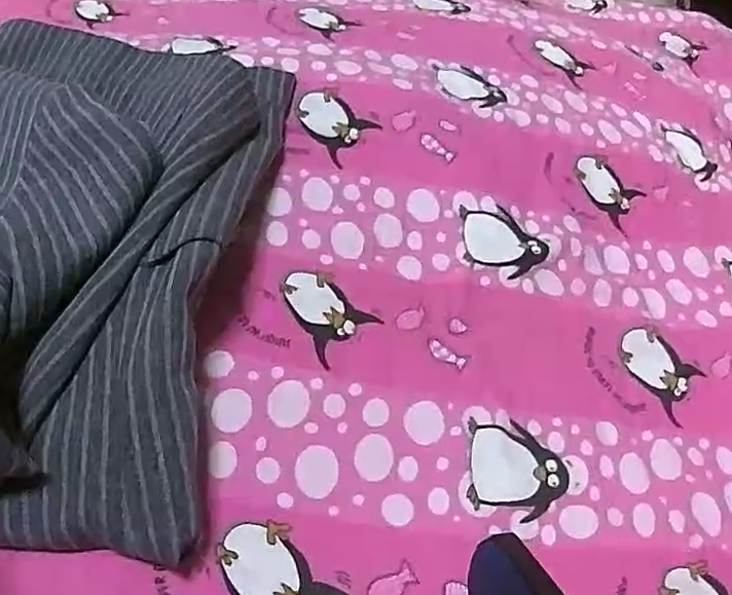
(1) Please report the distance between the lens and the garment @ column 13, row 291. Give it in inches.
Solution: 8.5 inches
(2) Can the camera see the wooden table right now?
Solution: no
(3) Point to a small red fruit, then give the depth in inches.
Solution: I can't find the small red fruit in this picture.
